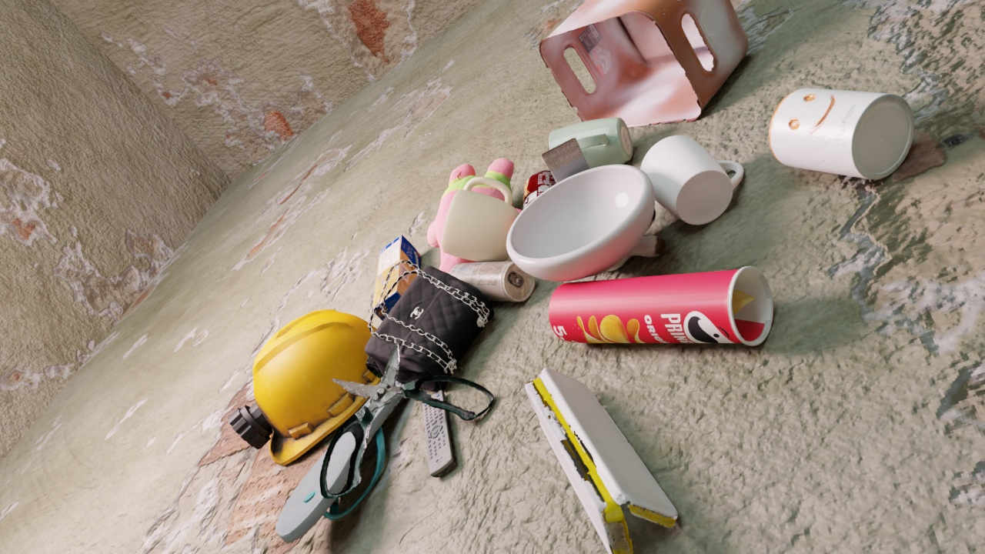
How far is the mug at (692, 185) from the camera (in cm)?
81.4
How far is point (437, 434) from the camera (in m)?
0.817
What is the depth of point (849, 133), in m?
0.662
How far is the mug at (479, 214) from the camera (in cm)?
100.2
